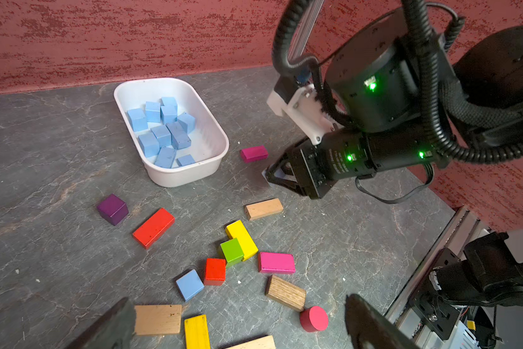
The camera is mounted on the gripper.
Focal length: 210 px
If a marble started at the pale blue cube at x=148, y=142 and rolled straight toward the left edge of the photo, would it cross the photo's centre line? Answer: no
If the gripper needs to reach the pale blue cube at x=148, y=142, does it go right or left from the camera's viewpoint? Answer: left
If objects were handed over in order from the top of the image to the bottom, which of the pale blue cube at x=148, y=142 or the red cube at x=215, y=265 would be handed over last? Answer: the red cube
